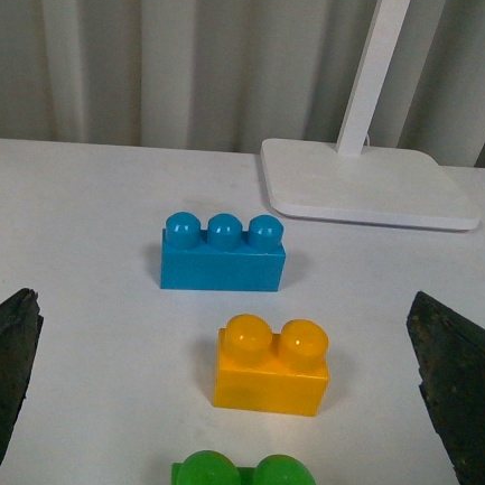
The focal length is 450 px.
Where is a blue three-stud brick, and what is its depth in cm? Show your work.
Position in the image: (221, 257)
Opposite edges: (161, 249), (284, 254)
Size in pixels = sqrt((284 - 161)**2 + (254 - 249)**2) = 123 px
True size ~ 9.4 cm
Depth = focal length * true size / size in pixels = 450 * 9.4 / 123 = 34.4 cm
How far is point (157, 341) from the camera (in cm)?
31.5
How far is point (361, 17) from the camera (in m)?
0.552
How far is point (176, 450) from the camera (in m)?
0.249
